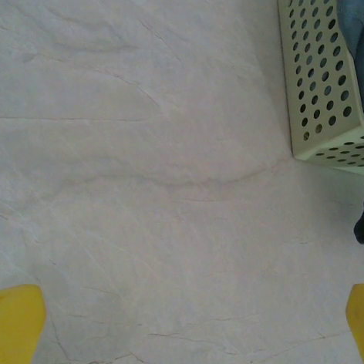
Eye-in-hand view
**Question:** Is the gripper pointing at the basket located at 321,85 tightly enough, meaning within 0.049 metres? Reply YES or NO.
**Answer:** NO

**Question:** Tool tip moves 0.1 metres along its heading. Still short of the basket located at 321,85 afterwards? Reply YES or NO.
**Answer:** YES

